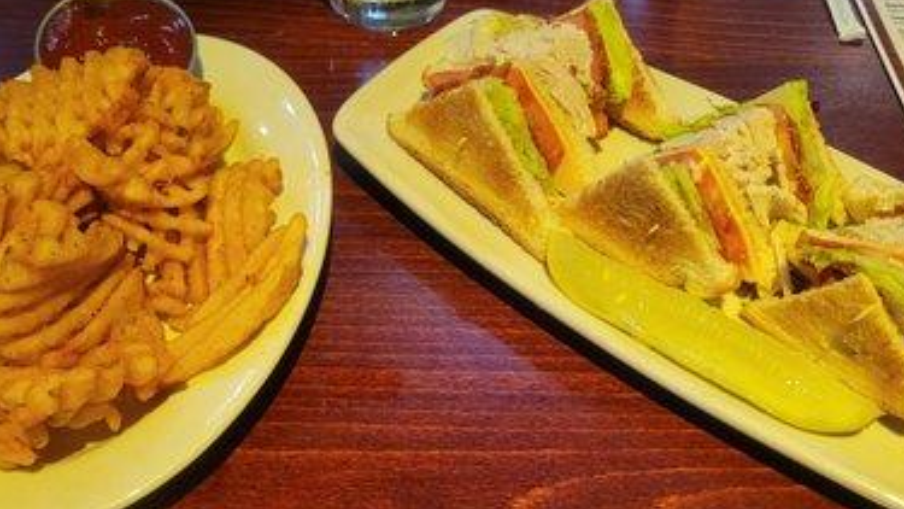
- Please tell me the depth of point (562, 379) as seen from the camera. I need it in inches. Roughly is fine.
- 16 inches
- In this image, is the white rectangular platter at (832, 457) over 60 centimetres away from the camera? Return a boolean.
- False
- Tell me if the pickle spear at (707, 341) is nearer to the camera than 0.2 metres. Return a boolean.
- False
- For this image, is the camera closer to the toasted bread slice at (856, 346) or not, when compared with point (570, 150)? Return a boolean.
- True
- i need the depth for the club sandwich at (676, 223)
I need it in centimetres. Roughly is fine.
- 41 centimetres
